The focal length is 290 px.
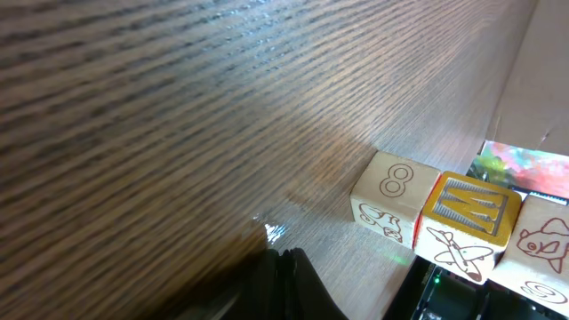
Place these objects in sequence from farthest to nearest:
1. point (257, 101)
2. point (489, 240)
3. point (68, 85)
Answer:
point (489, 240) → point (257, 101) → point (68, 85)

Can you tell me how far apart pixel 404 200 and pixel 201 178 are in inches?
3.55

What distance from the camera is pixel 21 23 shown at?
0.034 meters

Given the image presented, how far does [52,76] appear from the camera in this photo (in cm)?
3.8

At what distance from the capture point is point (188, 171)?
60 mm

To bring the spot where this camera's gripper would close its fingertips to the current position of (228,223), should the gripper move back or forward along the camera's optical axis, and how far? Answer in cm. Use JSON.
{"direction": "back", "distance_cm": 2.0}

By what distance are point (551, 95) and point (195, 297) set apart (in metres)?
0.864

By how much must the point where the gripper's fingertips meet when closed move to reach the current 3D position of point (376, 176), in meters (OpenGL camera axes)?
(0.043, 0.027, -0.038)

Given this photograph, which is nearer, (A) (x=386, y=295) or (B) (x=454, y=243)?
(B) (x=454, y=243)

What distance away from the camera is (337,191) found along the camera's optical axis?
0.123 m

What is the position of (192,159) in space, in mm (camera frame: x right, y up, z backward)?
(-19, 0, -60)

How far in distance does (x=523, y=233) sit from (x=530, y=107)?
780 millimetres

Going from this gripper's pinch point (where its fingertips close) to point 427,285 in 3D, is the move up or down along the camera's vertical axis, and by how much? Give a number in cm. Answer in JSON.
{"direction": "down", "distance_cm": 14.7}

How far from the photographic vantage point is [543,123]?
675 mm

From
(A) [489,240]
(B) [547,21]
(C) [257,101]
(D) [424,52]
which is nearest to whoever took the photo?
(C) [257,101]

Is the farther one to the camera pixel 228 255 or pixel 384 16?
pixel 384 16

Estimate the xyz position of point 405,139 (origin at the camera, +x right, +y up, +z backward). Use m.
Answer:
(0.074, 0.013, -0.176)

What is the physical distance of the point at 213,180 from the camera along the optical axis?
0.218ft

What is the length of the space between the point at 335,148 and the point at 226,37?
63mm

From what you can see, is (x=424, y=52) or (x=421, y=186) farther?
(x=424, y=52)

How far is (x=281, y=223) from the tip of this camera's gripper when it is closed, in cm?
1.3

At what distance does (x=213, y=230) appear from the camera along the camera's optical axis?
72mm

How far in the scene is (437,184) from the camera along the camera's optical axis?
121 mm

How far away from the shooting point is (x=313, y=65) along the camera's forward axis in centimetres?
8.1

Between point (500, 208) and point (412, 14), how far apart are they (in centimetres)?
8.6

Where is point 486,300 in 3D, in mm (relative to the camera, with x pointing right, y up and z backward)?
(273, -188, -386)

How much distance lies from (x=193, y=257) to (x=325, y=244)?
7.7 cm
